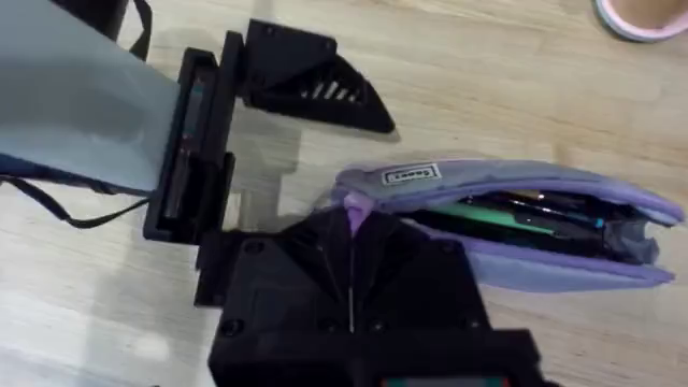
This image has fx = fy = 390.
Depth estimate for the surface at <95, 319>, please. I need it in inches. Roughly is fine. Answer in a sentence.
The surface at <95, 319> sits about 13 inches away.

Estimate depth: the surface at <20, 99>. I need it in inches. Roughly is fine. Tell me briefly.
Around 5 inches.

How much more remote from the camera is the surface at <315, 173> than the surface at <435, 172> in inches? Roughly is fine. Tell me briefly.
Looks like 3 inches.

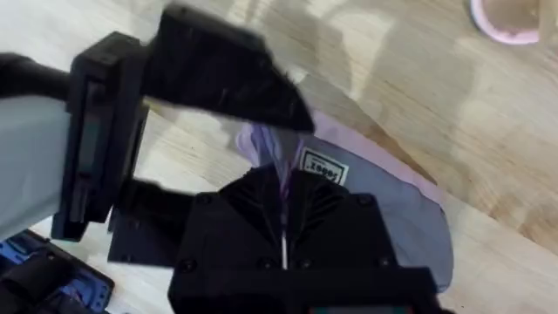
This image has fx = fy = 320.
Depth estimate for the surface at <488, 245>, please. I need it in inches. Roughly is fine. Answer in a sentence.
The surface at <488, 245> sits about 13 inches away.

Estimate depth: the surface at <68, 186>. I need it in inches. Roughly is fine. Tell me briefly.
Around 6 inches.

